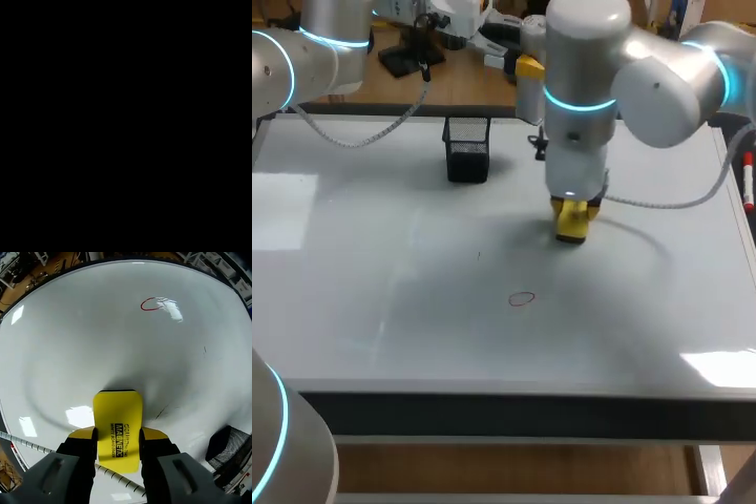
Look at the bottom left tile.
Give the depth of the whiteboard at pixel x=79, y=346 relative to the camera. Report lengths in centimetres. approximately 13.6 cm
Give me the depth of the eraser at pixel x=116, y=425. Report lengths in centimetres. approximately 9.5 cm
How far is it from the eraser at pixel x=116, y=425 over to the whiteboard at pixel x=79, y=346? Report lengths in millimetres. approximately 110 mm
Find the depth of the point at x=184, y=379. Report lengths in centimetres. approximately 14.3 cm
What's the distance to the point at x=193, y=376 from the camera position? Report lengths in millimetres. approximately 143 mm
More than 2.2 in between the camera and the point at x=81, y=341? yes
